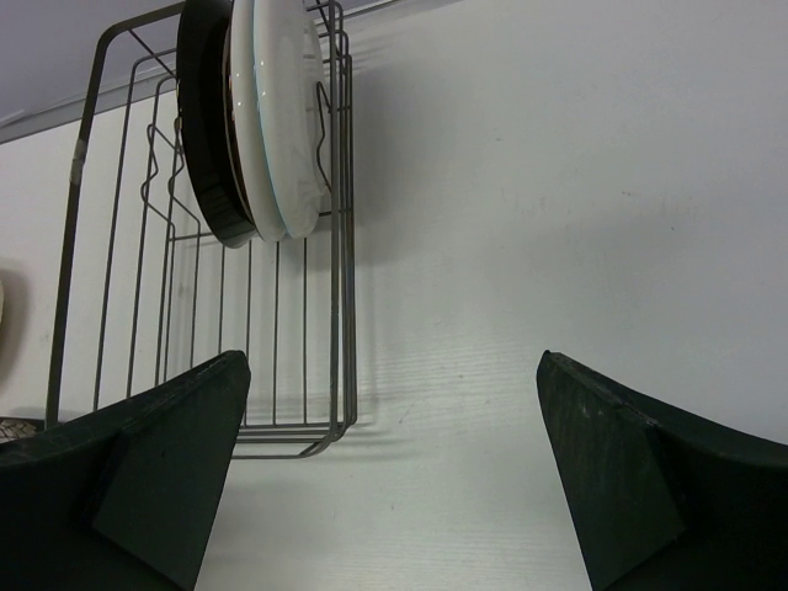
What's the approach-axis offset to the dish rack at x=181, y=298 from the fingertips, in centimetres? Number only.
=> 24.4
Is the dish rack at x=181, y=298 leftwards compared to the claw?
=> yep
